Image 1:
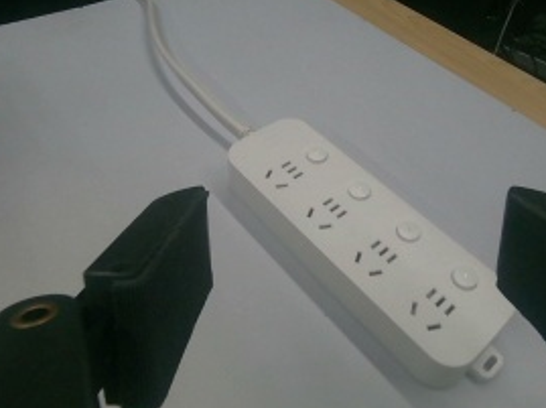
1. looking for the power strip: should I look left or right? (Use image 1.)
Right
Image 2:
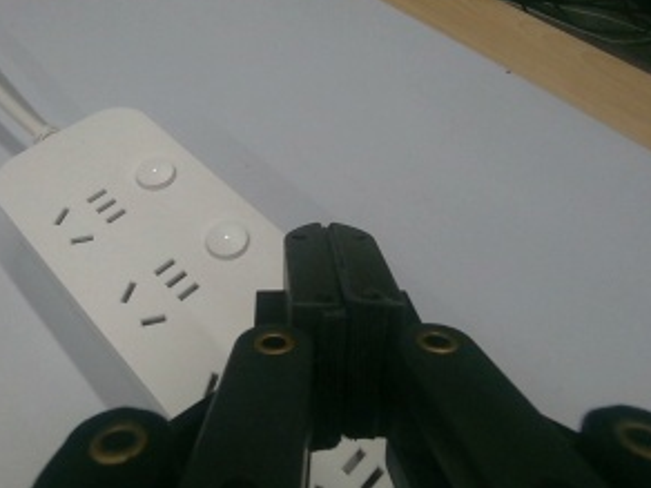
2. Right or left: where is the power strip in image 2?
Left
